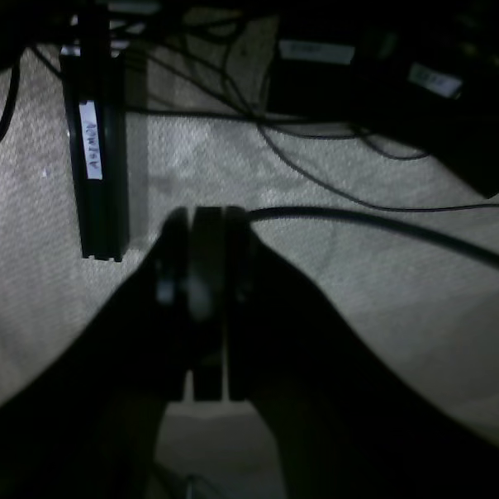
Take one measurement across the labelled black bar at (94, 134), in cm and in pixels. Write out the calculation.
Actual span: about 6.8 cm
Edges: (68, 135), (124, 133)
Span in pixels = sqrt((124 - 68)^2 + (135 - 133)^2) = 56 px
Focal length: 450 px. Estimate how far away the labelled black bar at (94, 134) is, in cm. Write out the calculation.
Depth = focal length * actual span / span in pixels = 450 * 6.8 / 56 = 54.6 cm
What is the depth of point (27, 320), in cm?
81.0
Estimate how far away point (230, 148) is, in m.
0.619
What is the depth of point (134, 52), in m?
0.544
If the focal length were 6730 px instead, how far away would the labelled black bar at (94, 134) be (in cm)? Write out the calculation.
Depth = focal length * actual span / span in pixels = 6730 * 6.8 / 56 = 817.2 cm
